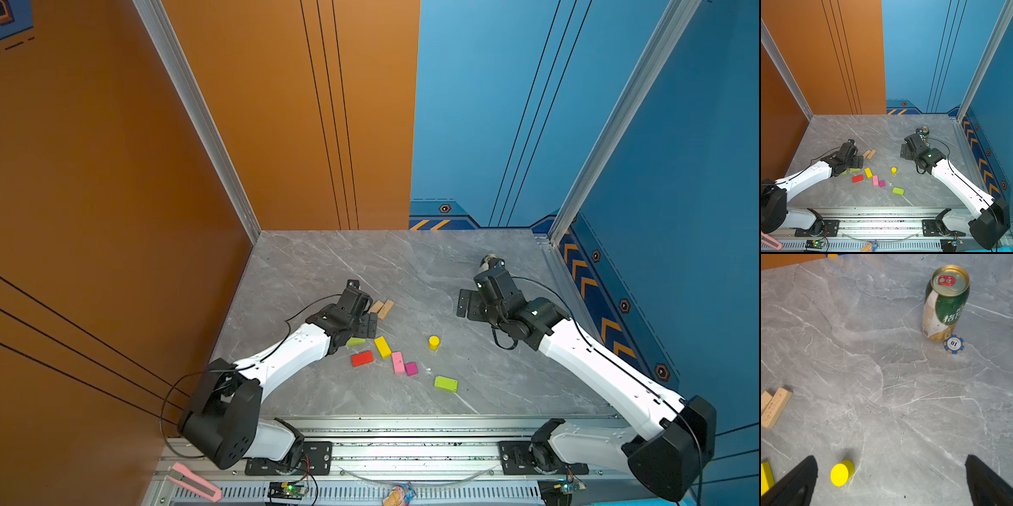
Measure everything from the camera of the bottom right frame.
Tell me how much farther the gripper must advance to line up with the poker chip at (953,344). Answer in cm. Just the number.
Answer: 24.3
by how far is the poker chip at (953,344) above or below the gripper axis in the wrist cam image
Answer in cm. Just the number. Count up as positive.
Answer: 0.4
Figure out the three-component gripper-frame offset to the upright yellow cylinder at (842,472). Answer in cm. Just the number. Positive means right and up and forward.
Answer: -7.6, -14.9, 9.1
